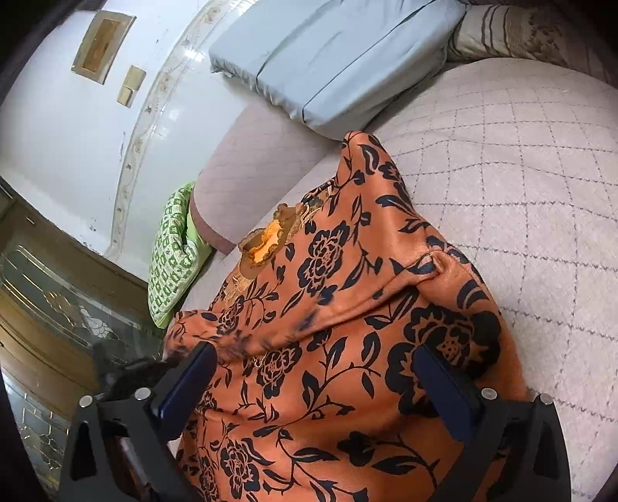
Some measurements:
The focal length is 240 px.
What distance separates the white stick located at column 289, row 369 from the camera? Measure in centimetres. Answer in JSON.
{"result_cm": null}
Give me the range from the camera to the bolster located at column 247, row 170. Measure in centimetres. Answer in JSON.
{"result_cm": 50.8}
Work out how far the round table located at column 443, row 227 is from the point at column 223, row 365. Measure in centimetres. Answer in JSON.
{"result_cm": null}
